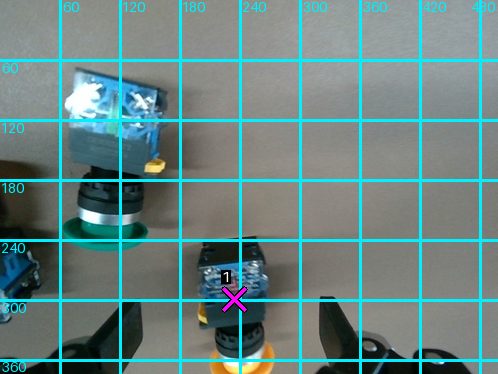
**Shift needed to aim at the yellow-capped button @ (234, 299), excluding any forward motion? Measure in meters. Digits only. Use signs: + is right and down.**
(+0.001, -0.005)

